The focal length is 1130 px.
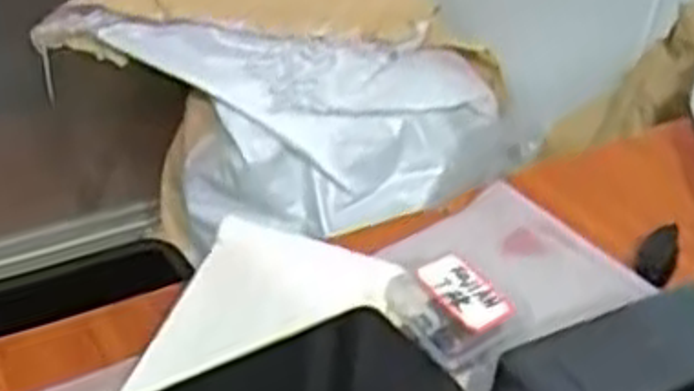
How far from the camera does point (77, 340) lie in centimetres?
54.7

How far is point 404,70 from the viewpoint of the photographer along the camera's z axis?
1.18 m

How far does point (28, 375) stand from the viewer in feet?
1.77

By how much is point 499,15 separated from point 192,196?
454 millimetres

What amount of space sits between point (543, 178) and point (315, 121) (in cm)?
47.9

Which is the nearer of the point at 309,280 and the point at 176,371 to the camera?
the point at 176,371

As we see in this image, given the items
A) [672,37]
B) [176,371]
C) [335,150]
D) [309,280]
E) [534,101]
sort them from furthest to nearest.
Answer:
[534,101]
[335,150]
[672,37]
[309,280]
[176,371]

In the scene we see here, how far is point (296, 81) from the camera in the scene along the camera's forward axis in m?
1.16

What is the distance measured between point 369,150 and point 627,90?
0.32 metres

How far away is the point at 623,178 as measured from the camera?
740 mm

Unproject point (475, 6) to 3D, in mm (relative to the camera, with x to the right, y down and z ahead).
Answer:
(158, -233, 1401)

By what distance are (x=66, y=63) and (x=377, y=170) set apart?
70.9 centimetres

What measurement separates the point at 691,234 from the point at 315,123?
0.57 metres

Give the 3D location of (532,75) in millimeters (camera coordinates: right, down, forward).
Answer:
(238, -154, 1464)

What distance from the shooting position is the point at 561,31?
4.685 ft

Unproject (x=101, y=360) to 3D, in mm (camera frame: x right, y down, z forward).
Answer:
(-119, 80, 546)

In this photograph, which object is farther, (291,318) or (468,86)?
(468,86)

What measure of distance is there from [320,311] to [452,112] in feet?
2.20

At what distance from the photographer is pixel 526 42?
4.713 ft

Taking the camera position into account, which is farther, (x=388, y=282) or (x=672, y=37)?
(x=672, y=37)

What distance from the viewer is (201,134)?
4.171ft

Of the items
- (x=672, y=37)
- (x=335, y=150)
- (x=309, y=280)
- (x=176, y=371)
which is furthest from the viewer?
(x=335, y=150)

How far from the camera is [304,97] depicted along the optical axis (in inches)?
45.86
